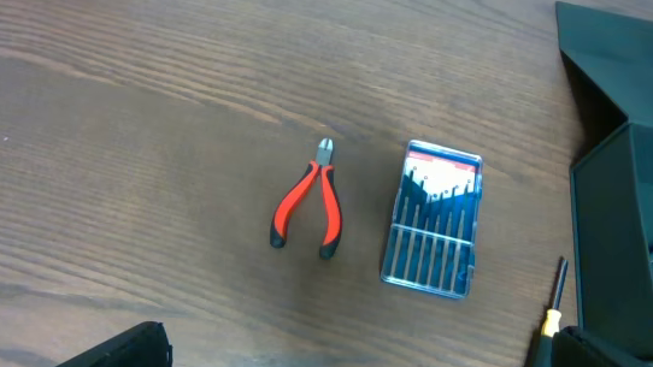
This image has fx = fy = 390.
Relative to the gripper in the camera image, which side does the yellow collar occupy, left or right? Answer in JSON.
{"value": "right"}
With the gripper at the image centre, which of its sides is less likely to bump the blue-and-white bit case at (431, 219), right or left? Answer in JSON.
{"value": "left"}
Suppose the image is mirrored so that its left and right trade places. Is the yellow collar then on the right or left side? Answer in JSON.
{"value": "left"}
